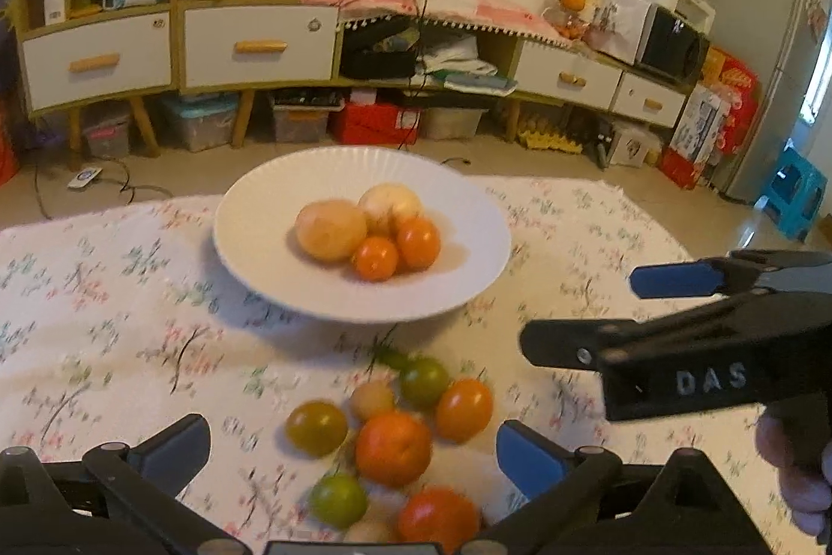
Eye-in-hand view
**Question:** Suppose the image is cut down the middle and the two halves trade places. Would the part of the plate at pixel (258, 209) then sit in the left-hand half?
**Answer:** No

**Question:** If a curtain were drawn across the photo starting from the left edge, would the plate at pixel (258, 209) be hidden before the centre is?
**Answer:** Yes

